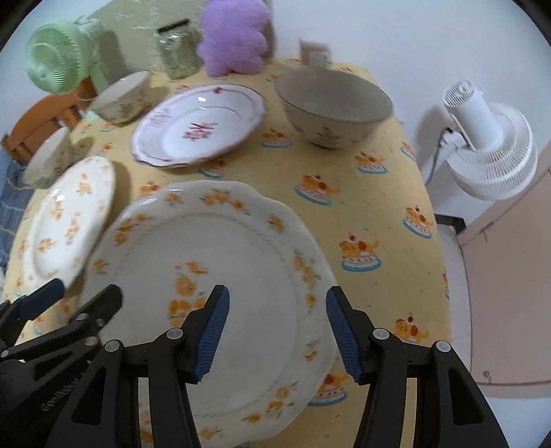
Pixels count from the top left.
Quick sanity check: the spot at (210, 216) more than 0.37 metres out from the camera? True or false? false
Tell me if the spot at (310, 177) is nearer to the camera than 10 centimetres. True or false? false
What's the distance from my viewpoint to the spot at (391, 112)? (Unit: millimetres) roughly 178 millimetres
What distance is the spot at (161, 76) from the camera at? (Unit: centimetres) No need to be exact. roughly 41 centimetres
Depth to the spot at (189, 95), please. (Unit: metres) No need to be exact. roughly 0.28 metres
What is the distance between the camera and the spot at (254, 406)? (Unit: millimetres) roughly 117 millimetres
